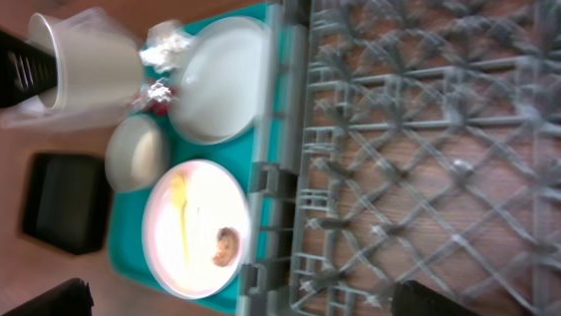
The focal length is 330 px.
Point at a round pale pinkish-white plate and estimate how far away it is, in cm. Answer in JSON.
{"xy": [194, 279], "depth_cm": 44.8}
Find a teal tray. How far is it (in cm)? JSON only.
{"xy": [231, 154], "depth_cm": 44.8}
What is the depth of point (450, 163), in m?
0.295
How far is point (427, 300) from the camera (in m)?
0.078
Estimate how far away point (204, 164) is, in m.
0.450
